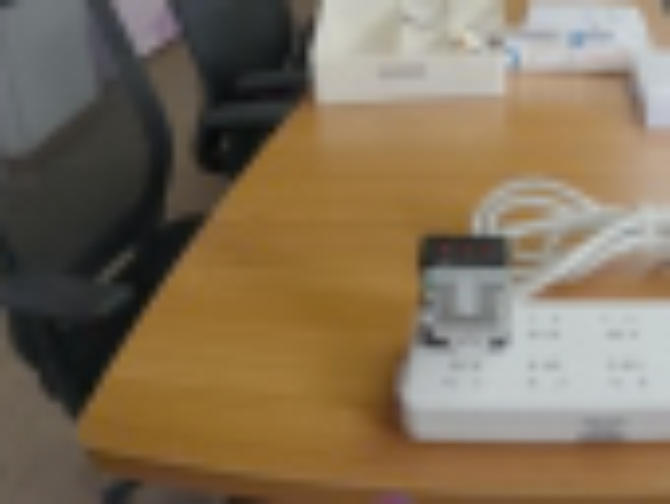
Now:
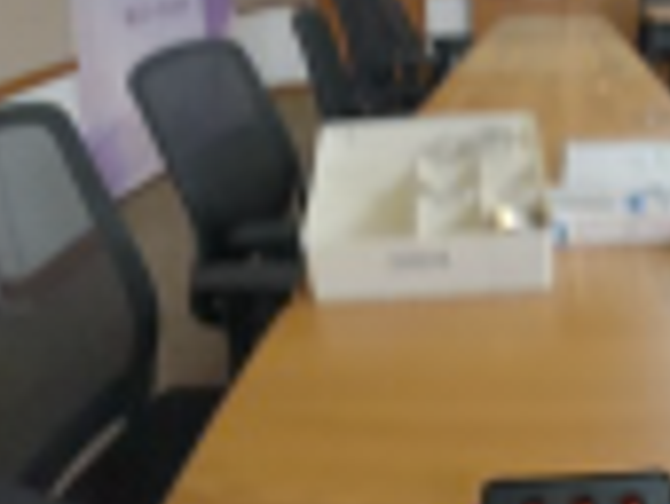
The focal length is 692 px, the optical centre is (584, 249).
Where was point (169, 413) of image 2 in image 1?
[177, 236]
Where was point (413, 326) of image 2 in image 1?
[394, 119]
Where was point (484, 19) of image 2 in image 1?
out of view
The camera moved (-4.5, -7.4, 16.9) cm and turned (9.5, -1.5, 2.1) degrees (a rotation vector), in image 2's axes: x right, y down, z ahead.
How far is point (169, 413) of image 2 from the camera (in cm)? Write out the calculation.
Match in image 1: (177, 236)
Lens distortion: too large to triangulate
Depth: about 92.3 cm
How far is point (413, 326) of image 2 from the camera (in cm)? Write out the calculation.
Match in image 1: (394, 119)
Lens distortion: too large to triangulate
Depth: about 54.3 cm
